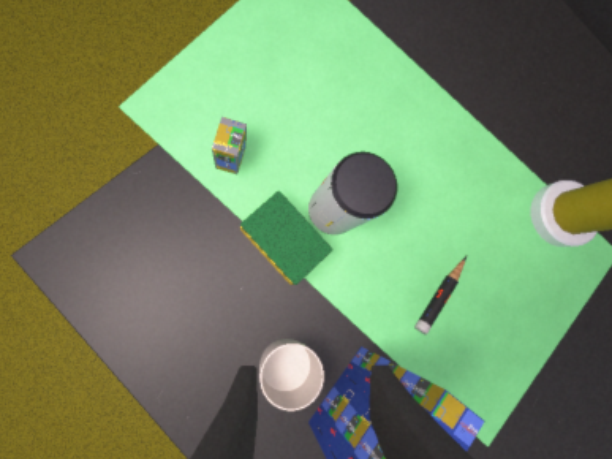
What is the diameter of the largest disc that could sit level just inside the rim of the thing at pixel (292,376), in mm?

63

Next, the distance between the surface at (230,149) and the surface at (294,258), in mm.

139

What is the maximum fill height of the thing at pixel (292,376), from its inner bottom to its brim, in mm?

53

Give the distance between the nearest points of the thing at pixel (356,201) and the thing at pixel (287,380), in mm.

132

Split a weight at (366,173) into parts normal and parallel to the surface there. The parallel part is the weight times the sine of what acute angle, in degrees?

0

